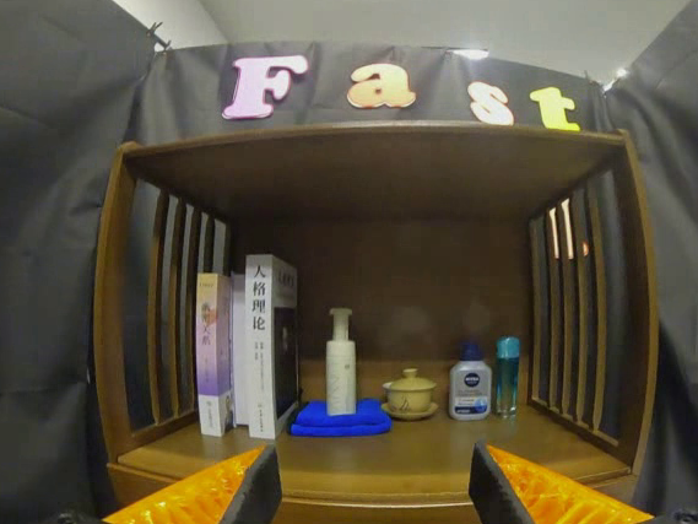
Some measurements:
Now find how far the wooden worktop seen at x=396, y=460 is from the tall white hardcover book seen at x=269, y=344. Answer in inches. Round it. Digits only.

9

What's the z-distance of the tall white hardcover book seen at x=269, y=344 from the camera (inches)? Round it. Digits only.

19

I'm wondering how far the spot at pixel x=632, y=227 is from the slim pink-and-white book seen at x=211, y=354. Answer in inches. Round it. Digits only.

20

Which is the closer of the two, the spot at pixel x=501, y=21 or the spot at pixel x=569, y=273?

spot at pixel x=569, y=273

